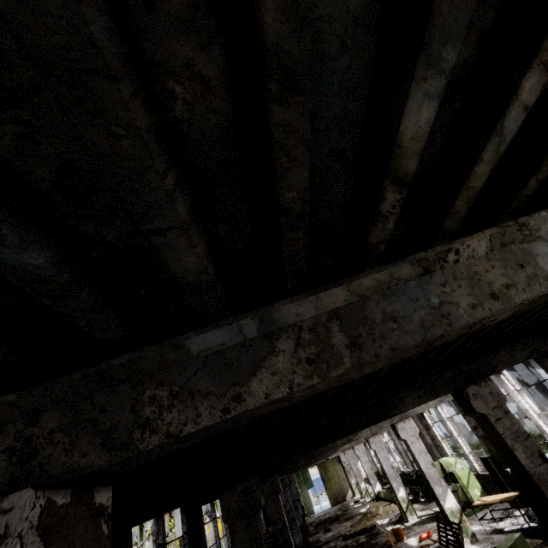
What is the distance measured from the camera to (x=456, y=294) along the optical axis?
1.50 m

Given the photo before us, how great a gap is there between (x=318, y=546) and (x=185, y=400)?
22.3 metres

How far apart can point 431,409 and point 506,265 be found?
41358mm

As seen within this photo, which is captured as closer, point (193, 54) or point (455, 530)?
point (193, 54)

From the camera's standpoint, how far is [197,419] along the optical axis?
1292 millimetres

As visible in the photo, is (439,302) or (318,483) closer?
(439,302)

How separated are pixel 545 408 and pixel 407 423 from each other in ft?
56.2

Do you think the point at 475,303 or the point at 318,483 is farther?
the point at 318,483

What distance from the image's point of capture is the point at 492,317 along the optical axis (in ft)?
5.06

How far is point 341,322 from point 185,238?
2.88ft

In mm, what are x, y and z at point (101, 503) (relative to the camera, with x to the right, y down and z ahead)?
(-885, 1175, 1405)

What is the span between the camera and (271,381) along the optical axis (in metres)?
1.35

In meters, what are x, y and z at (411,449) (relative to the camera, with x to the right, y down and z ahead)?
(5.45, 6.98, 10.87)

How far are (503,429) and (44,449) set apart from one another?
8.15m

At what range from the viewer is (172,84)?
855mm

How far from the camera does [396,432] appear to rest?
448 inches

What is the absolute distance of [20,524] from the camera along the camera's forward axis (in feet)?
3.36

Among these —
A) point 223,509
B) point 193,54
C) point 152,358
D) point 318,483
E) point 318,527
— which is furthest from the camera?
point 318,483

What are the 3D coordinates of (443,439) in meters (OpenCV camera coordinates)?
(9.33, 9.09, 15.04)

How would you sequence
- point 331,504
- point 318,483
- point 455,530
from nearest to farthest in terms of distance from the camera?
point 455,530
point 331,504
point 318,483

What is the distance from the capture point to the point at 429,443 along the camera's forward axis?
15.8 meters

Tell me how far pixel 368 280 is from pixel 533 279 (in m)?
0.96

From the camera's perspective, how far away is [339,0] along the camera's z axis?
83cm
